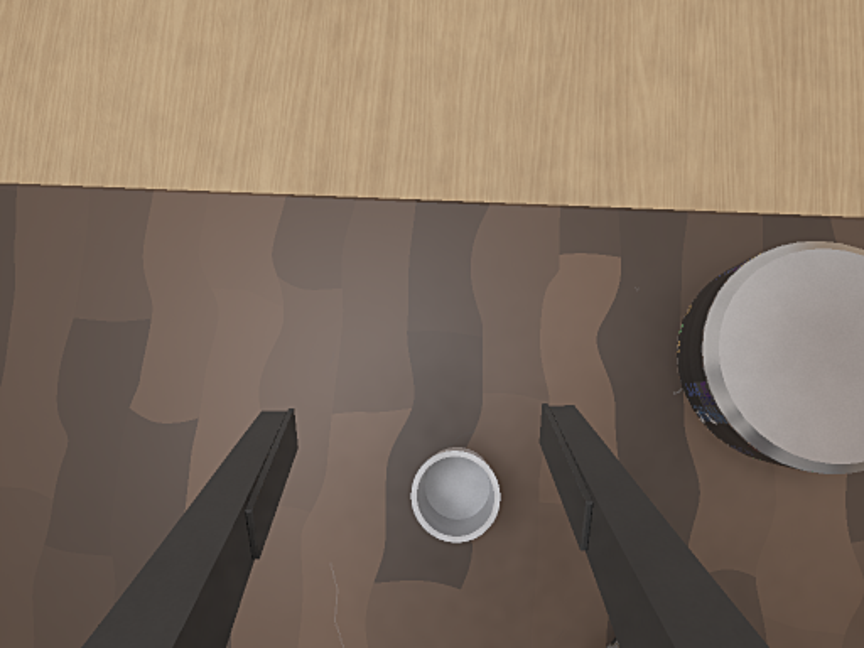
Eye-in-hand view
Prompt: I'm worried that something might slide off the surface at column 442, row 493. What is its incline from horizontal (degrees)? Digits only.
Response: 0

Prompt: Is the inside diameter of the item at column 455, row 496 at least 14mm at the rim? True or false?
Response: True

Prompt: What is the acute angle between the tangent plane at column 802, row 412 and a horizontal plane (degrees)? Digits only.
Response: 0

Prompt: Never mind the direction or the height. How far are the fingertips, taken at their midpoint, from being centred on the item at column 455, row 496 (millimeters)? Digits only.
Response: 30

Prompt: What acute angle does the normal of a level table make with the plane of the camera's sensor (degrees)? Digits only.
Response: 82

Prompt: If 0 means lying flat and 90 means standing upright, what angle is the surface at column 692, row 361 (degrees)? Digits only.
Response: 90

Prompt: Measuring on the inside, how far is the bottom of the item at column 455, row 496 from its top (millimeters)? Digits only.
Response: 23

